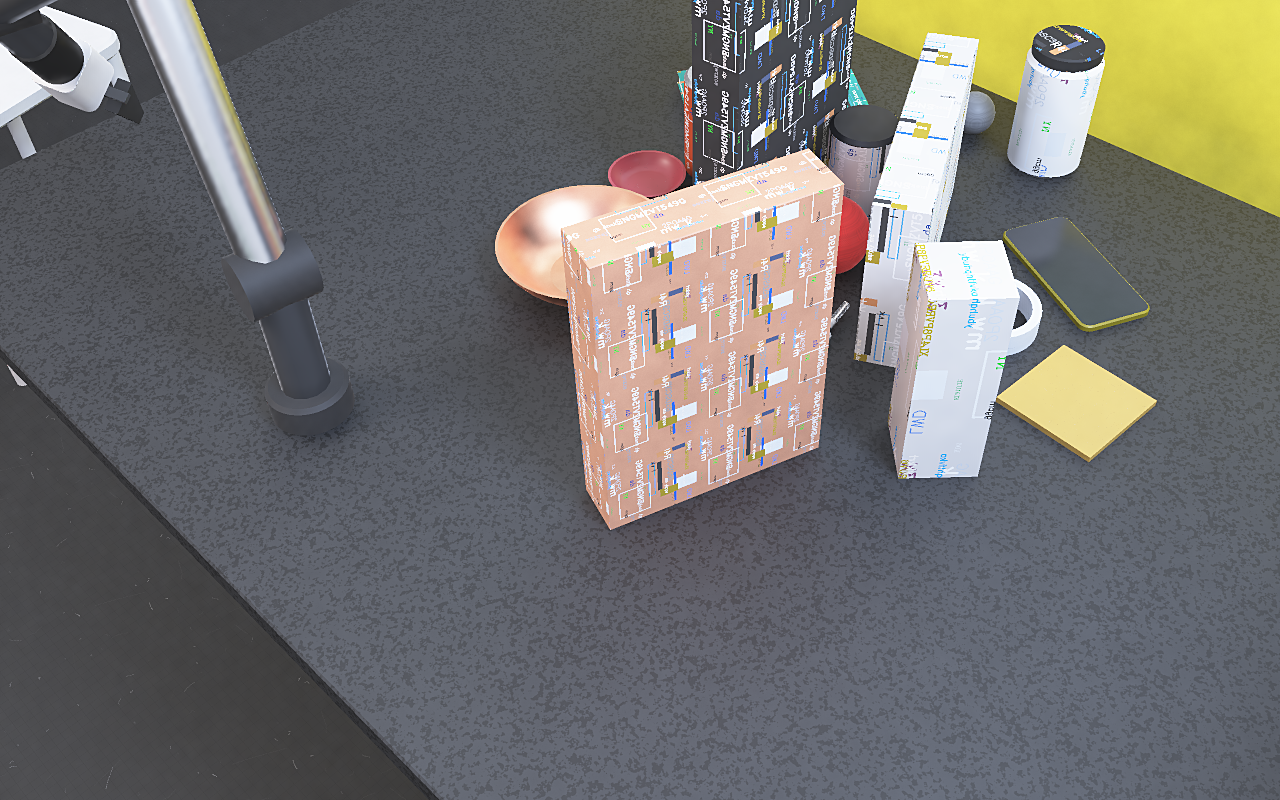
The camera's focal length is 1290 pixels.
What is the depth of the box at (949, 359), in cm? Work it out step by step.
Actual span ≈ 8.7 cm
Edges: (898, 352), (1002, 367)
Apparent span = √((1002 - 898)² + (367 - 352)²) = 105 px
Depth = focal length · actual span / apparent span = 1290 · 8.7 / 105 = 106.9 cm
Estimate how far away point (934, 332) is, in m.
1.00
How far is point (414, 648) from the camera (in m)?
1.02
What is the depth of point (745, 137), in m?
1.23
